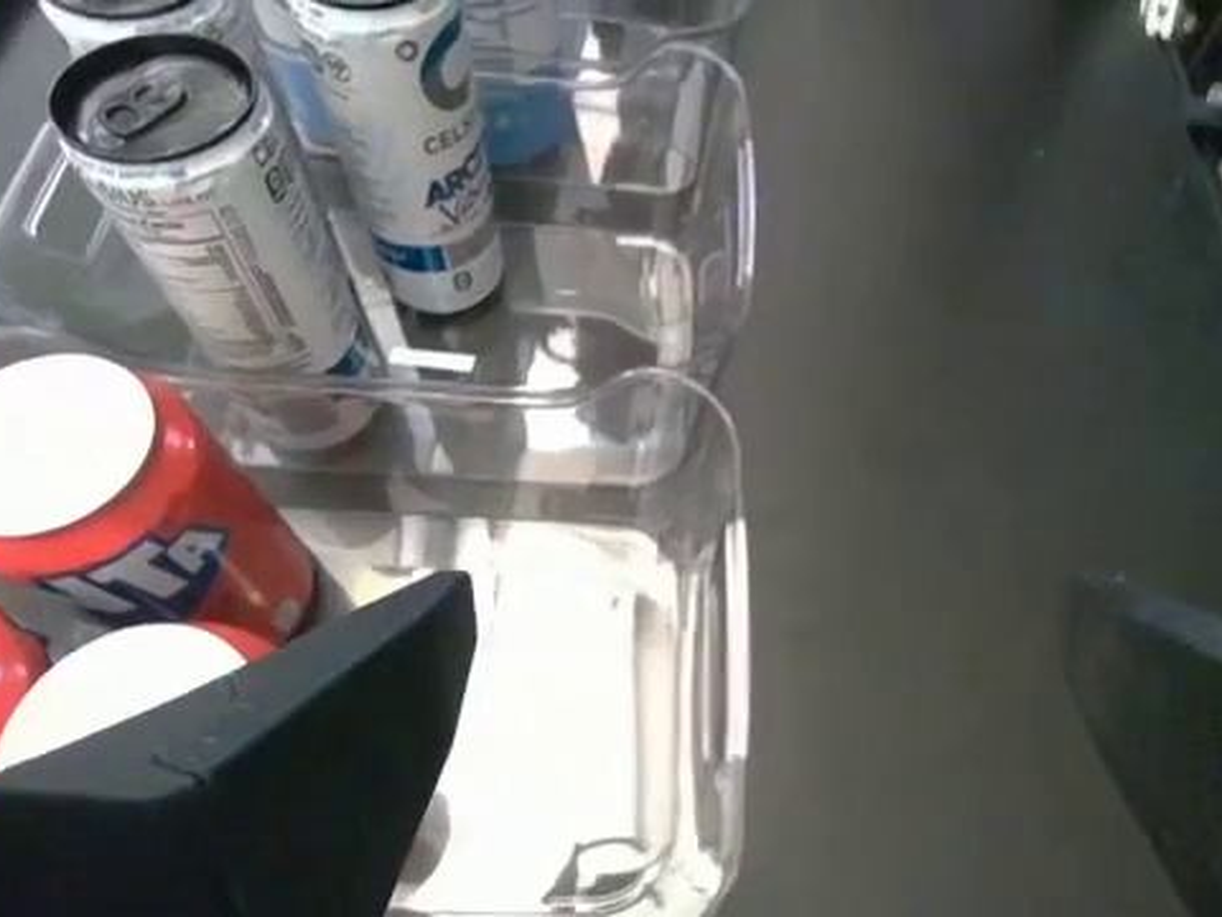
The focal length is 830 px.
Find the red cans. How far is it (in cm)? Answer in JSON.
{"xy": [62, 485], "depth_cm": 20.5}
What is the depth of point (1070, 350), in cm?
42.2
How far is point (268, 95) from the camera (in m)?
0.24
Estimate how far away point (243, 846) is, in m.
0.06
